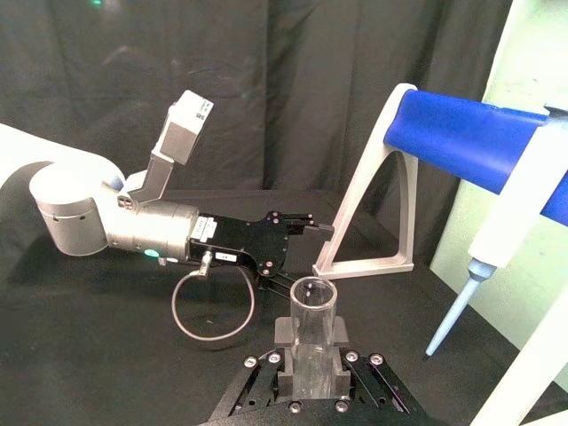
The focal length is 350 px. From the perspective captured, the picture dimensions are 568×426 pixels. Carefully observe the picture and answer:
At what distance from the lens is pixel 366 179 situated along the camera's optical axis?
46.2 cm

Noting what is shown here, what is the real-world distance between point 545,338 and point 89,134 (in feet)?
2.58

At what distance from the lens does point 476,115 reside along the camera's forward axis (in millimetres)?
327

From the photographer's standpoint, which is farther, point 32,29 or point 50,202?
point 32,29

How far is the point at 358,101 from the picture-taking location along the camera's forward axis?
2.572ft

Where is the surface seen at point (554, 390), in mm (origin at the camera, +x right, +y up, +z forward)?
(292, -192, 375)

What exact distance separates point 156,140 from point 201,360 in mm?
523

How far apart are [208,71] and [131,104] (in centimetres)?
16.8

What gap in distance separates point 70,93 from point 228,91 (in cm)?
30.4

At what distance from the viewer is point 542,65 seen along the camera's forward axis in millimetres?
671

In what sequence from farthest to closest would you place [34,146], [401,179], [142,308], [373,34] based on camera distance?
[373,34]
[401,179]
[142,308]
[34,146]

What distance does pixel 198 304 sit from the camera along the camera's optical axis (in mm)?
437

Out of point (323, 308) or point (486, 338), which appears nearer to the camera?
point (323, 308)

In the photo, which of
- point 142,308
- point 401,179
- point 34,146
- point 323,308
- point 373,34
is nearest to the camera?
point 323,308

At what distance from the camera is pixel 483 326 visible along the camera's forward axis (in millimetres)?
464

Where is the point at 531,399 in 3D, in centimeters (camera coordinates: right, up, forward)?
(17.1, -12.9, 24.0)

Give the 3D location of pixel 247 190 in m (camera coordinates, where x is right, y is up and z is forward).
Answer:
(-0.085, 0.055, 0.822)

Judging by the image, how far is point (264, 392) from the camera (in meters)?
0.12

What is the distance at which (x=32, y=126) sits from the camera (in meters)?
0.68

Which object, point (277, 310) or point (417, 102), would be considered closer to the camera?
point (417, 102)

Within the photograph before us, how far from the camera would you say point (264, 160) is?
817mm

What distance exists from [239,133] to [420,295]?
490 millimetres

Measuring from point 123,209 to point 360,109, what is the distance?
24.06 inches
